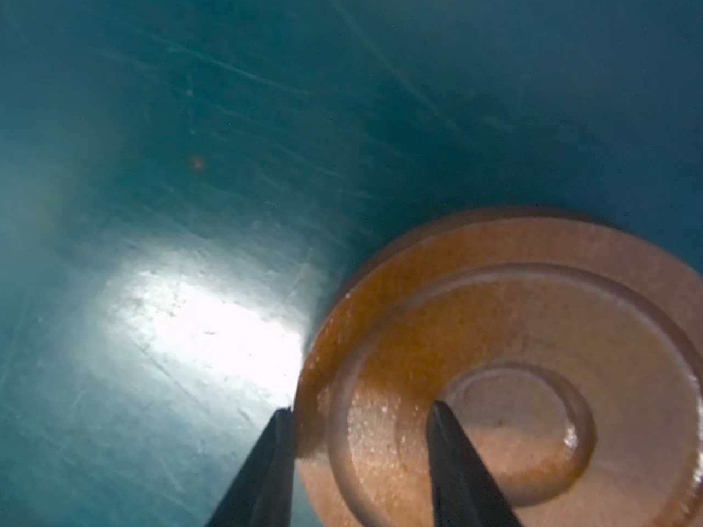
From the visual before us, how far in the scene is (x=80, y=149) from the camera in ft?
0.308

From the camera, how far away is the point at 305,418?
0.091 meters

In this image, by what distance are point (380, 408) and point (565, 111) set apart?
0.249 ft

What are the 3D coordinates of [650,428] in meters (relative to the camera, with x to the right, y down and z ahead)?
(0.066, 0.034, 0.086)

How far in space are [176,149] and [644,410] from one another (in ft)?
0.404

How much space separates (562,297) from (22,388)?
160 mm

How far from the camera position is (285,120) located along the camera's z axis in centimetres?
8.5

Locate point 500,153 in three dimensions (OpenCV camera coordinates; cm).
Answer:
(3.4, -2.4, 8.1)

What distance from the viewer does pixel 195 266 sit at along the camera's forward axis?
101mm

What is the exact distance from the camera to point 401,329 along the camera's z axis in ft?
0.279

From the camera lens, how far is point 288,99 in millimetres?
83

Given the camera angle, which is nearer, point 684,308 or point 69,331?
point 684,308

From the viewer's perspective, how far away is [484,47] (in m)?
0.074

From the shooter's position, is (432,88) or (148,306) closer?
(432,88)

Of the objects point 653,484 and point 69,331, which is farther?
point 69,331

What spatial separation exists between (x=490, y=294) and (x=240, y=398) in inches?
3.03

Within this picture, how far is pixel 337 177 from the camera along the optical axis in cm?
8.8

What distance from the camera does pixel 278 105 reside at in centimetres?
8.4

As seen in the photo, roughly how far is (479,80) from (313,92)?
0.037 meters

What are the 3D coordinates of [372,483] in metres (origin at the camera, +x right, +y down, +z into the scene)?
(0.005, 0.050, 0.098)

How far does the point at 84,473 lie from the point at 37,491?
2.3cm
